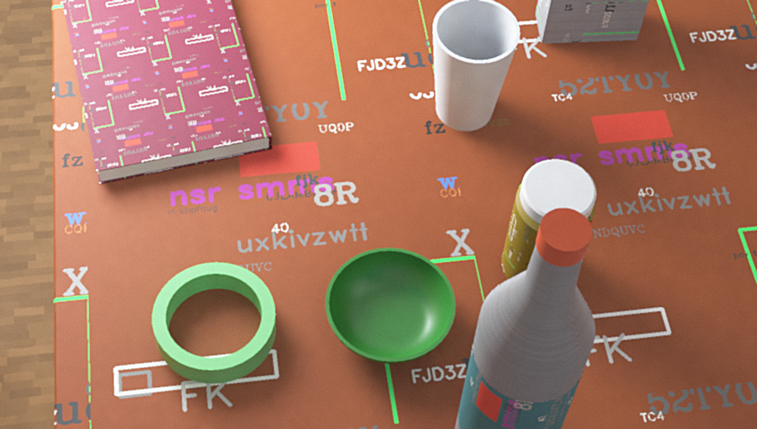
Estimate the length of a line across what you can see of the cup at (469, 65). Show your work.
Actual span ≈ 6.3 cm
Endpoints: (435, 65), (509, 65)
Span in the image = 509 - 435 = 74 px
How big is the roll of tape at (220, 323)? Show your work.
Actual span ≈ 9.6 cm
Endpoints: (153, 323), (275, 323)
Span in the image = 275 - 153 = 122 px
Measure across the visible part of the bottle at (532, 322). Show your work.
Actual span ≈ 7.5 cm
Endpoints: (480, 311), (595, 336)
Span in the image = √((595 - 480)² + (336 - 311)²) = 118 px
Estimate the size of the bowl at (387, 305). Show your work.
Actual span ≈ 10.3 cm
Endpoints: (326, 305), (454, 305)
Span in the image = 454 - 326 = 128 px
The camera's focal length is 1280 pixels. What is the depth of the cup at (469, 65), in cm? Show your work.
Distance = focal length × actual span / span in the image = 1280 × 6.3 / 74 = 109.0 cm
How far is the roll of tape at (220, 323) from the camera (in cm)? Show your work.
Distance = focal length × actual span / span in the image = 1280 × 9.6 / 122 = 100.7 cm
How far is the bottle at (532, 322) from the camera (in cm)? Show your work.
Distance = focal length × actual span / span in the image = 1280 × 7.5 / 118 = 81.4 cm
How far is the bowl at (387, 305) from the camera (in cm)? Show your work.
Distance = focal length × actual span / span in the image = 1280 × 10.3 / 128 = 103.0 cm
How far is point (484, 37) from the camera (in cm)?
112.5
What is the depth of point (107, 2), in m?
1.194
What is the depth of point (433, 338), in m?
1.018
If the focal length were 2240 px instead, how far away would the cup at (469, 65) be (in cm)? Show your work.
Distance = focal length × actual span / span in the image = 2240 × 6.3 / 74 = 190.7 cm
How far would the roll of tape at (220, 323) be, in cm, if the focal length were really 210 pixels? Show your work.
Distance = focal length × actual span / span in the image = 210 × 9.6 / 122 = 16.5 cm
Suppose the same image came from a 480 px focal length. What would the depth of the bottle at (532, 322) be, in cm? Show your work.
Distance = focal length × actual span / span in the image = 480 × 7.5 / 118 = 30.5 cm
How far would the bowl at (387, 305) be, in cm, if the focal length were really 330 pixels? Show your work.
Distance = focal length × actual span / span in the image = 330 × 10.3 / 128 = 26.6 cm
